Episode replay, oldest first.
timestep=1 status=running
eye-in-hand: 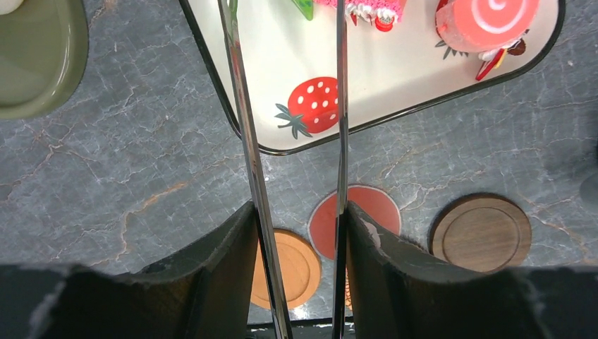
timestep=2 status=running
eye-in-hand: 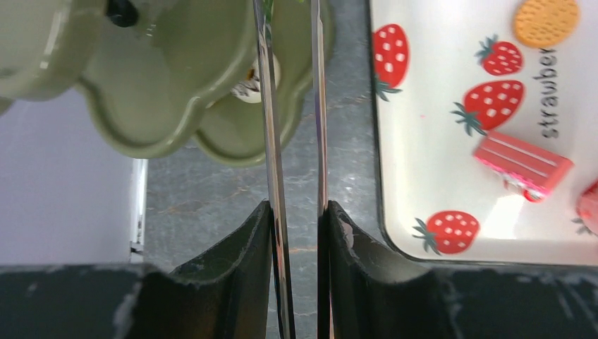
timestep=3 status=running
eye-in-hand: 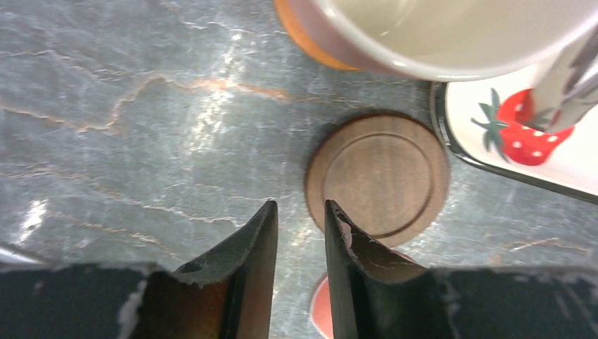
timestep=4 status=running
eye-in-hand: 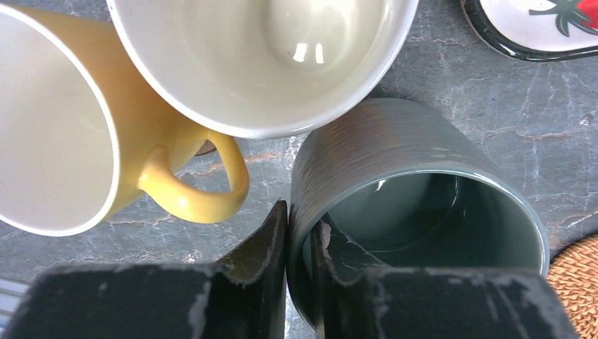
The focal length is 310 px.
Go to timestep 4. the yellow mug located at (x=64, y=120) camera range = 14.5cm
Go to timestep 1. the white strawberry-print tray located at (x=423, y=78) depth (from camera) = 24.9cm
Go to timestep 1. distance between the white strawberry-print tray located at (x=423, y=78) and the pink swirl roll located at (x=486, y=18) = 5.8cm
